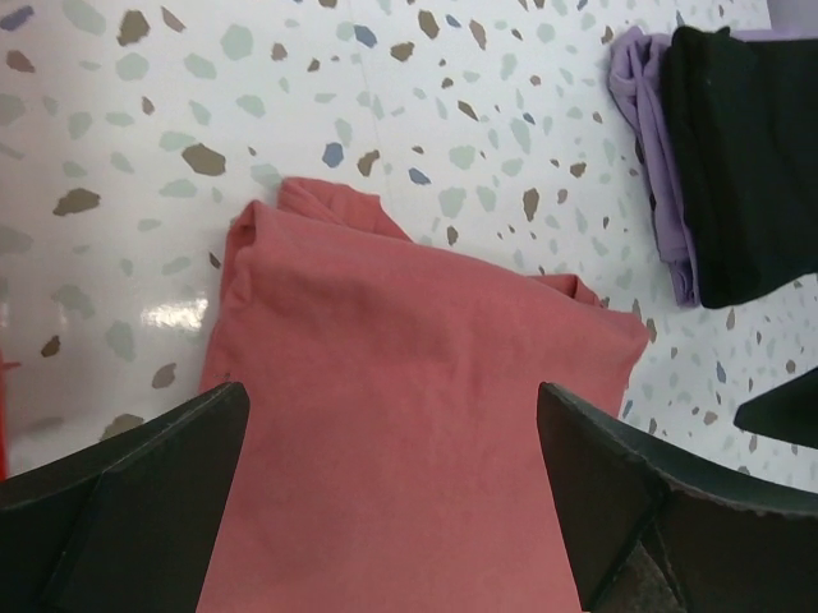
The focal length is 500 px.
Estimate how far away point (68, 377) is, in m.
0.223
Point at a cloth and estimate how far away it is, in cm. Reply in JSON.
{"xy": [739, 101], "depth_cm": 38.2}
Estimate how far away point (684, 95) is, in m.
0.365
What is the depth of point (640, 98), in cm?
39.5
